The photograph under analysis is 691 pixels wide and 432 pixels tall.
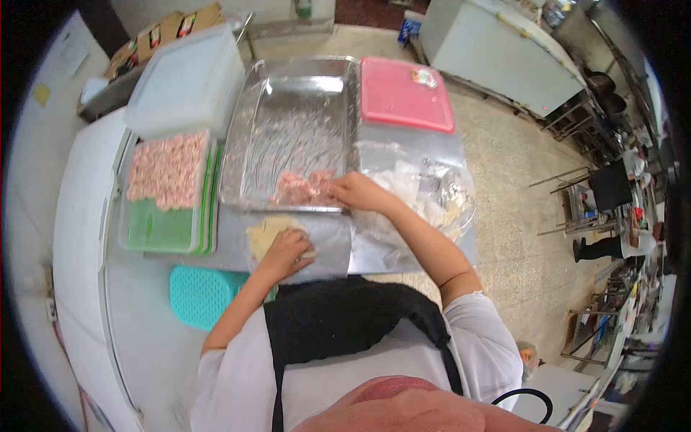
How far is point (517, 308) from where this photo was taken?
4.586ft

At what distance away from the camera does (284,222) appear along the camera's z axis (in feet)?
1.687

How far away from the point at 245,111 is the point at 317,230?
0.389 m

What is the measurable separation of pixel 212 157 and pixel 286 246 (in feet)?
0.966

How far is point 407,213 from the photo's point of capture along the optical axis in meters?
0.373

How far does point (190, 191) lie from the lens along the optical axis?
1.280 feet

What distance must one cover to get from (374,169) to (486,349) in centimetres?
44.2

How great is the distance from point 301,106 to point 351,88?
0.154 meters

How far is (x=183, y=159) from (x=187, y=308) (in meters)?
0.605

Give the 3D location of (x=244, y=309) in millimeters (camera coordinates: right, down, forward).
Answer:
(-193, 175, 370)

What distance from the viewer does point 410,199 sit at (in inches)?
20.17

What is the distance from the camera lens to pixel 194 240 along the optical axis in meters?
0.381

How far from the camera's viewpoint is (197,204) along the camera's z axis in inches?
15.82

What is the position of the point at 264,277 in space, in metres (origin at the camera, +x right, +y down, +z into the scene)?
(-0.157, 0.115, 0.402)

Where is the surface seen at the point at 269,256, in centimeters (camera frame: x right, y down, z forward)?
(-14.9, 7.6, 42.3)

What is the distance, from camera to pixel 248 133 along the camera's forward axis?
543 mm

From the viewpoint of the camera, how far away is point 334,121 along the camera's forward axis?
0.581 meters

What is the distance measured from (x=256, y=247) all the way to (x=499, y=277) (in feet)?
5.842
